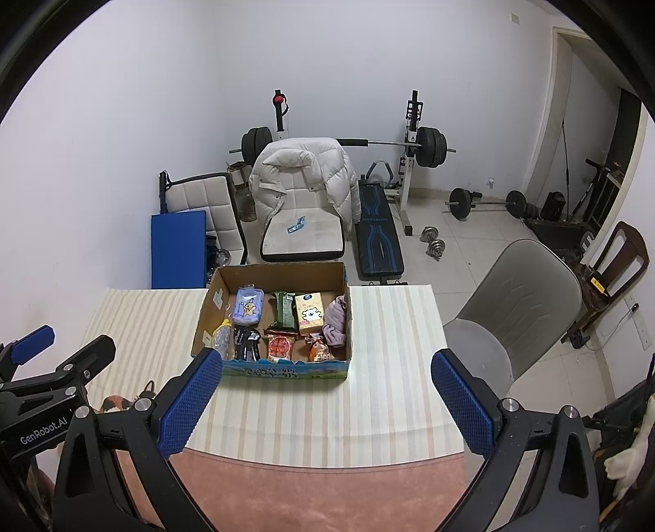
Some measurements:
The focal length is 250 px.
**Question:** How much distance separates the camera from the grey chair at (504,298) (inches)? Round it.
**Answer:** Approximately 30 inches

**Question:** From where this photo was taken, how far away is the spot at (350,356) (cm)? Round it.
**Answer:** Approximately 45 centimetres

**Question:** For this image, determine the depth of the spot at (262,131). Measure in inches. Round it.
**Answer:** Approximately 60 inches

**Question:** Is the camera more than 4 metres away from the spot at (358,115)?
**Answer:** No

